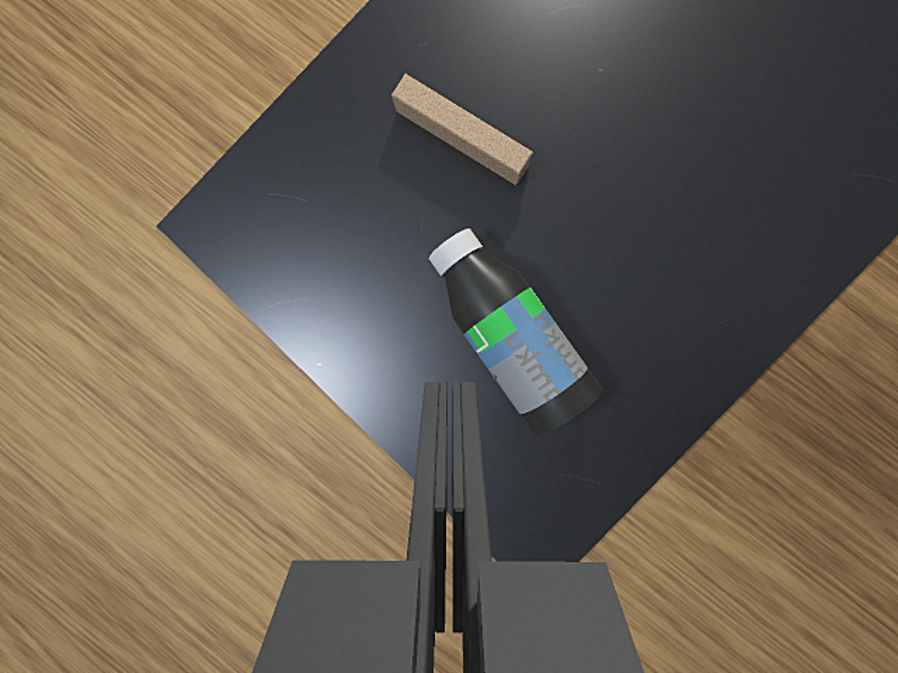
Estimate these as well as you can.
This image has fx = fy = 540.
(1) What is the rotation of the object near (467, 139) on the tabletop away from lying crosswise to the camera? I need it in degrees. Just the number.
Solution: 33
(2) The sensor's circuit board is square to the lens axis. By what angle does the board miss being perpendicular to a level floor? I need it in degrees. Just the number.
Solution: 87
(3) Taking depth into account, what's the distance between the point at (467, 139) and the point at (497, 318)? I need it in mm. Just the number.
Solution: 112
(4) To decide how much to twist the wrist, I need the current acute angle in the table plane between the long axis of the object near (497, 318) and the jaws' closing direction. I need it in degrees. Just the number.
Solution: 55
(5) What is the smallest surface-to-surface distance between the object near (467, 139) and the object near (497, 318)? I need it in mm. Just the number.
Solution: 43
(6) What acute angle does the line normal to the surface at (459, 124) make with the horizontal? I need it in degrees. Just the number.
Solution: 90
